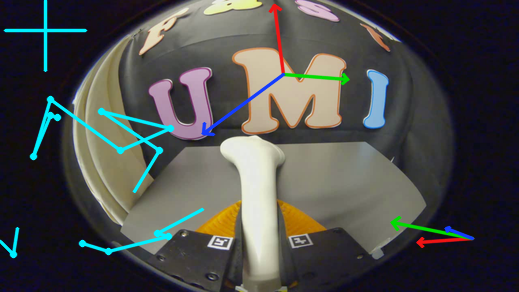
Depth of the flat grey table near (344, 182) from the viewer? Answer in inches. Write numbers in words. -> eight inches
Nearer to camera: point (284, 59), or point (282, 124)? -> point (284, 59)
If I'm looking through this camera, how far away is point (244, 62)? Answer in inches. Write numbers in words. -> twelve inches
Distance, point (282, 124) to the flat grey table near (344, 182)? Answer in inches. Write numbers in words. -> twelve inches
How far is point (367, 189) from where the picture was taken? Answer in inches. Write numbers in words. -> seven inches
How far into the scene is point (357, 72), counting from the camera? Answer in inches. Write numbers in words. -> twelve inches
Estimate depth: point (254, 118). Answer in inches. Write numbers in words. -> seventeen inches
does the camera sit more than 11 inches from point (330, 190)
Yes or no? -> no
